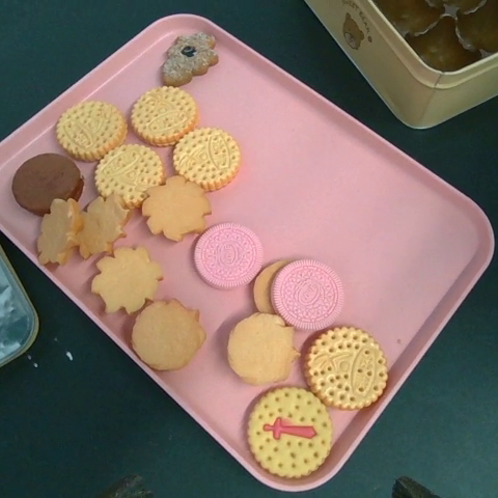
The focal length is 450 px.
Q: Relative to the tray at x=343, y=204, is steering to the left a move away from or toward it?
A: away from
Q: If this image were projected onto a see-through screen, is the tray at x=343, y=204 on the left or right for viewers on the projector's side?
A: right
